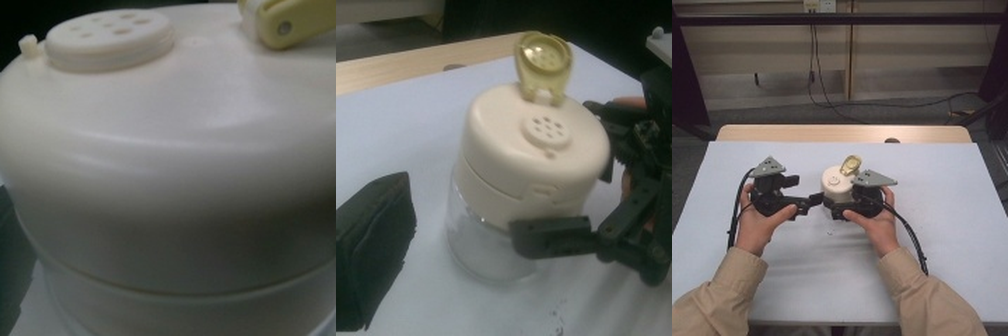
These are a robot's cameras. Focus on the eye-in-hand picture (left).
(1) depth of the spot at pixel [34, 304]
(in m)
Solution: 0.142 m
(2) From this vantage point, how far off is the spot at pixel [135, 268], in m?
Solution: 0.049 m
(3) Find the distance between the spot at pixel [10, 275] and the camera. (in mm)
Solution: 65 mm
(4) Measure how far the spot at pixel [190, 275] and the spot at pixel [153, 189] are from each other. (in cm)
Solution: 1.6 cm
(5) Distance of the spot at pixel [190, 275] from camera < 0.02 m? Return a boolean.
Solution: false
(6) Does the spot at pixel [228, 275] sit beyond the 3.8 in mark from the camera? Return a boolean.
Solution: false
